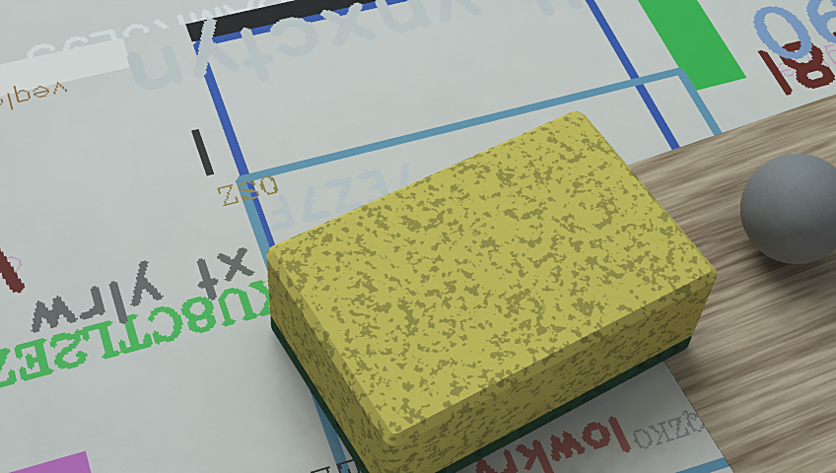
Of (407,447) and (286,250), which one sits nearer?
(407,447)

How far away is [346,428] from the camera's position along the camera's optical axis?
1.156 feet

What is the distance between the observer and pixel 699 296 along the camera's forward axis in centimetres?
35.9

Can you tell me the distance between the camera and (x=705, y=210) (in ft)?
1.356

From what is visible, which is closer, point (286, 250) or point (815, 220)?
point (286, 250)

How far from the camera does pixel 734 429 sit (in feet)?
1.220

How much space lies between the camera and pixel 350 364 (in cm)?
33.4

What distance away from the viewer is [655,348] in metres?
0.370

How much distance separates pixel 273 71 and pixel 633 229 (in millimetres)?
135

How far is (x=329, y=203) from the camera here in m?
0.408

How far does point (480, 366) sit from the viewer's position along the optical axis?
33.6cm

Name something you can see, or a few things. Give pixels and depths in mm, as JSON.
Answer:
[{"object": "ball", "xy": [792, 208], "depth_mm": 381}]

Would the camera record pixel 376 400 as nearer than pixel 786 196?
Yes

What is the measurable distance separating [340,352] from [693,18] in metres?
0.192

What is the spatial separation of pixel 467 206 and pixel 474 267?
0.019 m

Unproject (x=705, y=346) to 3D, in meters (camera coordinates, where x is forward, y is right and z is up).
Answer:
(0.386, 0.079, -0.030)

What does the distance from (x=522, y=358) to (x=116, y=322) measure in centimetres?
11.6

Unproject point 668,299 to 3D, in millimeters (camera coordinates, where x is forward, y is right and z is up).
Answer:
(351, 63, -16)
